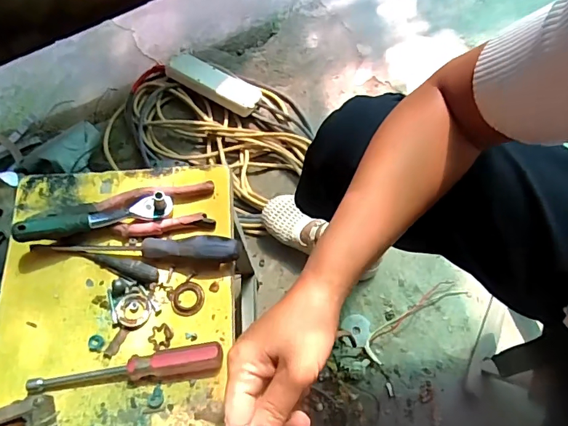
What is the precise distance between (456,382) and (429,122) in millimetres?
592

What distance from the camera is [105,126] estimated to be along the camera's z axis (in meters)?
1.07

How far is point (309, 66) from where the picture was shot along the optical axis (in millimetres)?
1086

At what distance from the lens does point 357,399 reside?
31.47 inches

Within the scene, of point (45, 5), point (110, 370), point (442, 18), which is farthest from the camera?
point (442, 18)

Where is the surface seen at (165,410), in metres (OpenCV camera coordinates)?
(-0.108, 0.180, 0.414)

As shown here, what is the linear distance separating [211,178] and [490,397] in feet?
2.04

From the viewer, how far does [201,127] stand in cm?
100.1

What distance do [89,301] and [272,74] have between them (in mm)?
781

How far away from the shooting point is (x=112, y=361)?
432mm

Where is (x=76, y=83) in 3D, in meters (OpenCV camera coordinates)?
(-0.540, -0.338, 1.189)

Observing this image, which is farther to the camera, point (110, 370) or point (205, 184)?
point (205, 184)

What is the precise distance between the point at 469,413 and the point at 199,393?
0.56 m

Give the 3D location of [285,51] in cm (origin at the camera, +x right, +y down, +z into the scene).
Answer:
(0.5, -40.2, 112.1)

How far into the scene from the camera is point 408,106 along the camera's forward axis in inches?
15.41

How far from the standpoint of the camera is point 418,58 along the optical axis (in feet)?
3.50

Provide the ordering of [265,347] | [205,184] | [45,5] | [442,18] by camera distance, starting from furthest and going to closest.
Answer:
1. [442,18]
2. [45,5]
3. [205,184]
4. [265,347]

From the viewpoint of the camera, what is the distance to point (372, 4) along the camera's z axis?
3.747ft

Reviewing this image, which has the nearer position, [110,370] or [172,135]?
[110,370]

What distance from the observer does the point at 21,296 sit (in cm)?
46.0

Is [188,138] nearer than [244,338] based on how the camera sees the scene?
No

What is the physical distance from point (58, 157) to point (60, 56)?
0.39 m

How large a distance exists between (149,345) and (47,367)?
0.317 feet
